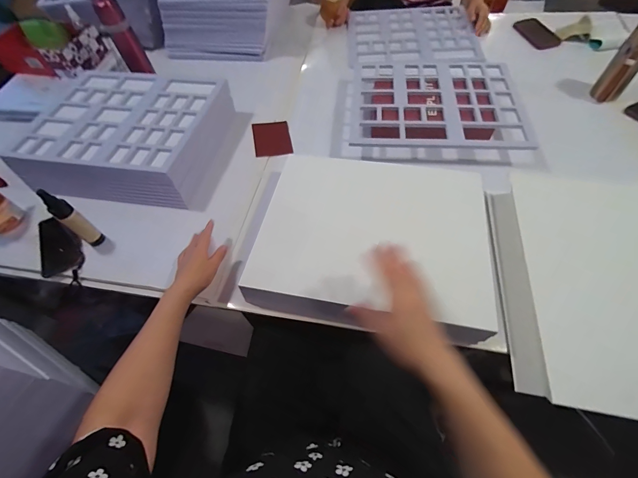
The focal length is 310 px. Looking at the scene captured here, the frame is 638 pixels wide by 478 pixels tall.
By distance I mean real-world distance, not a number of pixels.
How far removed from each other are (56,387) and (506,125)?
1.081 meters

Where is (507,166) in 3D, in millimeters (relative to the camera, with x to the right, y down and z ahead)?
(464, -178, 759)

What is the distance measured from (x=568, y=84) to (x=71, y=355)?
79.15 inches

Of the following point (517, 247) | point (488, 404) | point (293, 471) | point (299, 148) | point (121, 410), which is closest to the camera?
point (293, 471)

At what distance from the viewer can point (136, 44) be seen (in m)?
0.901

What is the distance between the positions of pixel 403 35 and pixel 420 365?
117.1 cm

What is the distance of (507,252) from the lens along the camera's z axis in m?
0.605

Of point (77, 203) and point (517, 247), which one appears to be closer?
point (517, 247)

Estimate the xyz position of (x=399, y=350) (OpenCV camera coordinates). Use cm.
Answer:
(9.6, 13.3, 36.8)

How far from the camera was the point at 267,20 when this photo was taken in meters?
0.975

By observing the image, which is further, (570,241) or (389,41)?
(389,41)

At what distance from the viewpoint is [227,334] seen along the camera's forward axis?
1134 millimetres

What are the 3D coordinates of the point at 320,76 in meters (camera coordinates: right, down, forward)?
(0.006, -0.546, 1.034)

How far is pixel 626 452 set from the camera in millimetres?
1122

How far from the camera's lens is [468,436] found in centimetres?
32.4

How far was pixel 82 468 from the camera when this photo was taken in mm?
284

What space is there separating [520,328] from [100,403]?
0.624 meters

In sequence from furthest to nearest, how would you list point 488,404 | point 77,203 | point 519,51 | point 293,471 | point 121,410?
point 519,51
point 77,203
point 121,410
point 488,404
point 293,471

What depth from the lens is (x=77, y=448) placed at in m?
0.305

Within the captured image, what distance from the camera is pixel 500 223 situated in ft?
2.114

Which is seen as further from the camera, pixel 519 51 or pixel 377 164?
pixel 519 51

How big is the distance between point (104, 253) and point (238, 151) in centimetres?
39.6

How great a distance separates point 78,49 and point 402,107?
40.27 inches
